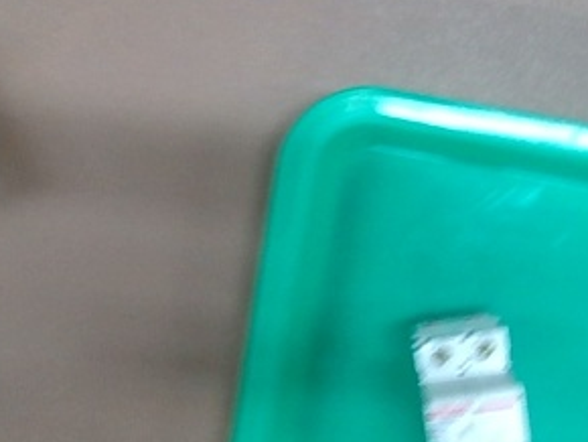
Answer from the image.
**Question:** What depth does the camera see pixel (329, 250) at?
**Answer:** 350 millimeters

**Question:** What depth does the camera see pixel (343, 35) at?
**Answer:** 340 millimeters

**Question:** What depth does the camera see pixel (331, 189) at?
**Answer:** 344 millimeters

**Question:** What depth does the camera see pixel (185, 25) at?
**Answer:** 347 millimeters

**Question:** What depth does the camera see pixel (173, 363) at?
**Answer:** 366 millimeters

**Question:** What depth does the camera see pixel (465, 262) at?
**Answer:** 346 millimeters

